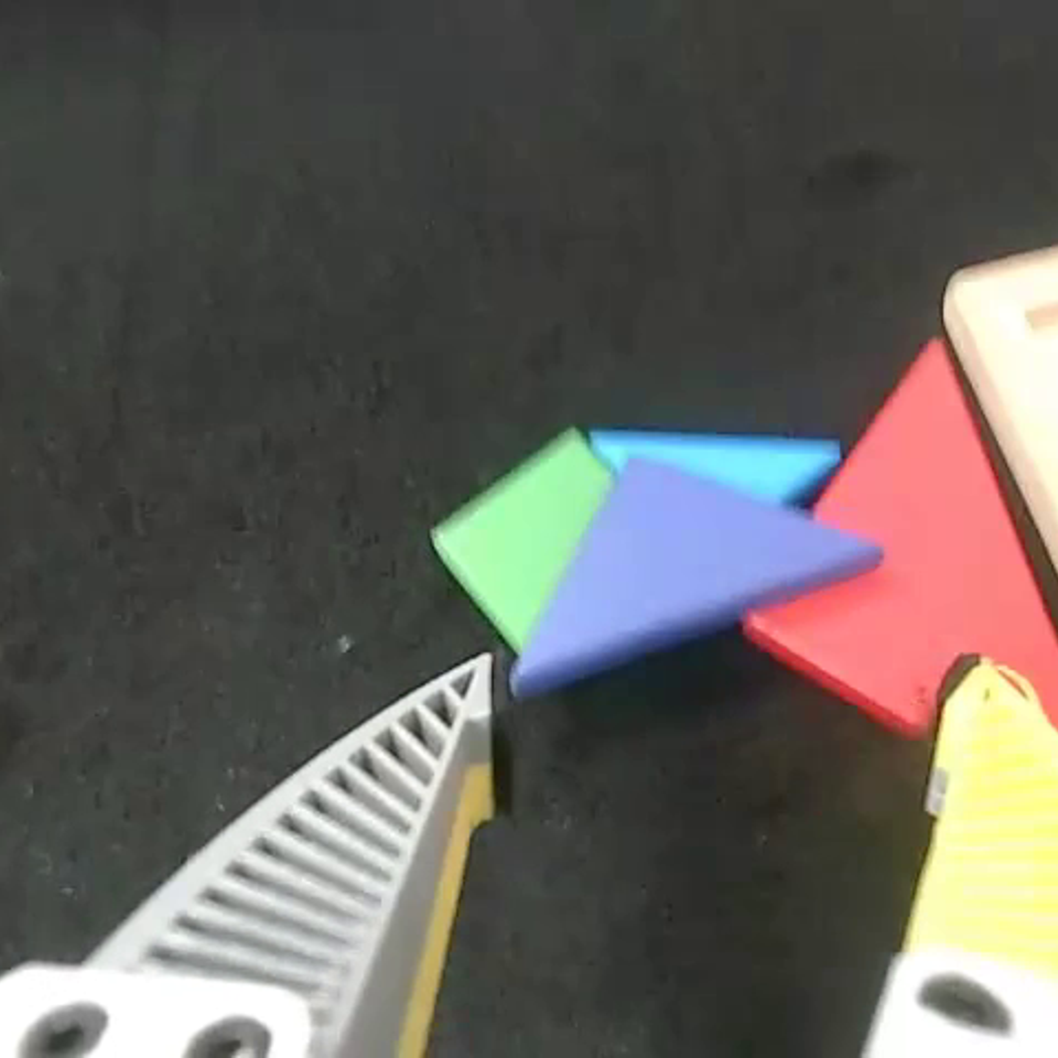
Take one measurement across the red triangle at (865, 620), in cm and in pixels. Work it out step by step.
Physical span ≈ 4.7 cm
Opposite edges: (774, 655), (1026, 559)
Span in pixels = sqrt((1026 - 774)^2 + (655 - 559)^2) = 270 px
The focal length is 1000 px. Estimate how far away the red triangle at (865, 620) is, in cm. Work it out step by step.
Distance = focal length * physical span / span in pixels = 1000 * 4.7 / 270 = 17.4 cm
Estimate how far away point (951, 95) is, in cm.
22.9
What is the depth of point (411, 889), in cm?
9.3
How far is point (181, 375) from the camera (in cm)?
22.6
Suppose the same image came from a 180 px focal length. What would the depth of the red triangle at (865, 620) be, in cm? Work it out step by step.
Distance = focal length * physical span / span in pixels = 180 * 4.7 / 270 = 3.1 cm
